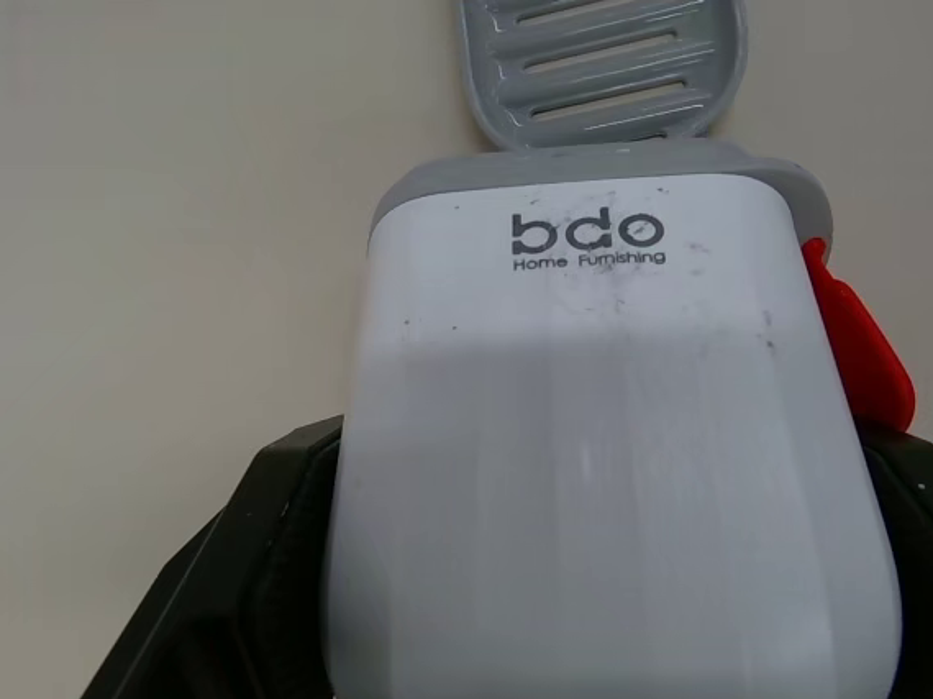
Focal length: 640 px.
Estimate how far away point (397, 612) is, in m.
0.06
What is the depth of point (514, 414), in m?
0.07
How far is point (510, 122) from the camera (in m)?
0.13
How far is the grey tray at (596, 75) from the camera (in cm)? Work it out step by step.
Physical size ≈ 5.6 cm
Opposite edges: (464, 75), (741, 75)
Size in the image = 741 - 464 = 277 px
Depth = focal length × physical size / size in the image = 640 × 5.6 / 277 = 12.9 cm
